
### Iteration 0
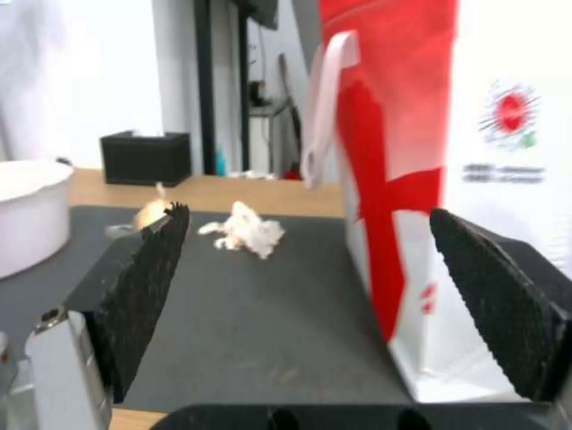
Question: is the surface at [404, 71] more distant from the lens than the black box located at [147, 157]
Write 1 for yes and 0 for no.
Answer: 0


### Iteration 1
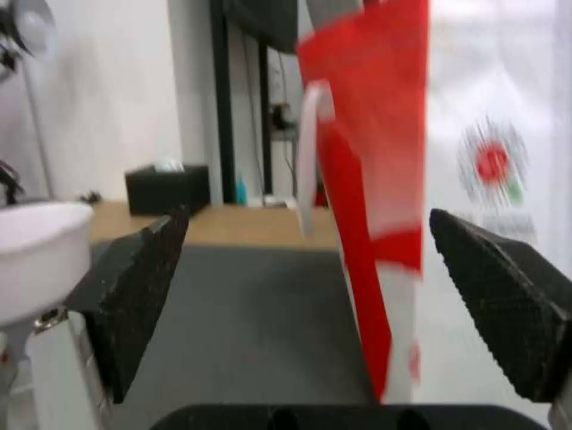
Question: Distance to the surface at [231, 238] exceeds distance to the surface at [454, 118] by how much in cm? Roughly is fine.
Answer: From the viewpoint, the surface at [231, 238] is farther than the surface at [454, 118] by approximately 46 cm.


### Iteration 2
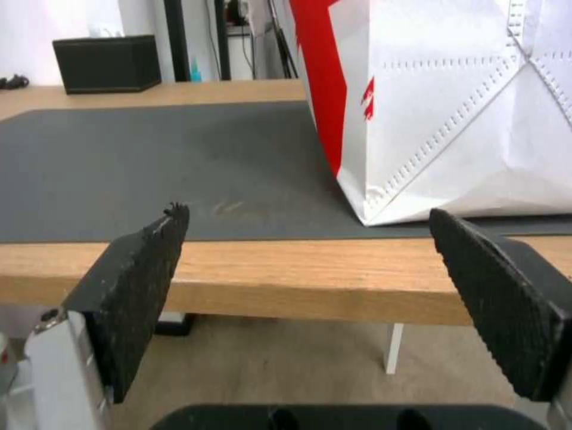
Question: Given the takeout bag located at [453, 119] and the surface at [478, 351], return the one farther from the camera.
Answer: Of the takeout bag located at [453, 119] and the surface at [478, 351], the one farther from the camera is the surface at [478, 351].

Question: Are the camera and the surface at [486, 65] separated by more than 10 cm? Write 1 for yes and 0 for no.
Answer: 1

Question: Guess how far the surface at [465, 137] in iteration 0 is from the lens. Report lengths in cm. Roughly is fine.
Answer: The distance from the camera to the surface at [465, 137] in iteration 0 is 23 cm.

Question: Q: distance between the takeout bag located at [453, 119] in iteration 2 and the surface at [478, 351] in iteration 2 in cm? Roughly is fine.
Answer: The vector from the takeout bag located at [453, 119] in iteration 2 to the surface at [478, 351] in iteration 2 has a length of 115 cm.

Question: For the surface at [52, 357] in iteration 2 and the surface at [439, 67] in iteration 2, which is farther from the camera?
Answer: Between the surface at [52, 357] in iteration 2 and the surface at [439, 67] in iteration 2, the object deeper in the scene is the surface at [439, 67] in iteration 2.

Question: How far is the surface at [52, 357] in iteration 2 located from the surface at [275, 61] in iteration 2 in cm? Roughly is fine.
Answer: A straight line from the surface at [52, 357] in iteration 2 to the surface at [275, 61] in iteration 2 would be 294 cm long.

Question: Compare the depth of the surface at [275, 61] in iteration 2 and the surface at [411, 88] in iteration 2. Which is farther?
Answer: Of the surface at [275, 61] in iteration 2 and the surface at [411, 88] in iteration 2, the one sitting further away is the surface at [275, 61] in iteration 2.

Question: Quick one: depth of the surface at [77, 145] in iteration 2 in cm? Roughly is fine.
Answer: The range from the camera to the surface at [77, 145] in iteration 2 is 43 cm.

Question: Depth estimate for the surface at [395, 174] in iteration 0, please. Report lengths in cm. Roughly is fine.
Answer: The estimated depth of the surface at [395, 174] in iteration 0 from the camera is 26 cm.

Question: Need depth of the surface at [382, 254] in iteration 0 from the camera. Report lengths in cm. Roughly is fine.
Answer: The depth of the surface at [382, 254] in iteration 0 is 29 cm.

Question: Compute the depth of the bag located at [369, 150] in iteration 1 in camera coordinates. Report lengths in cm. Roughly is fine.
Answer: Along the camera's viewing axis, the bag located at [369, 150] in iteration 1 is 25 cm out.

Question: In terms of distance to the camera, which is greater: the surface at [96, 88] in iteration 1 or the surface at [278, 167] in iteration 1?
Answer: Ranking the surface at [96, 88] in iteration 1 and the surface at [278, 167] in iteration 1 by depth, the farther comes out as the surface at [278, 167] in iteration 1.

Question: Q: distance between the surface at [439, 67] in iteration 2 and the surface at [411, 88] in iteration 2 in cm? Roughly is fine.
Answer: In the real scene, the surface at [439, 67] in iteration 2 and the surface at [411, 88] in iteration 2 are separated by 2 cm, point to point.

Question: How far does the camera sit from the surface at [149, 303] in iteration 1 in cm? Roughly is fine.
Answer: Measured from the camera, the surface at [149, 303] in iteration 1 is 9 cm away.

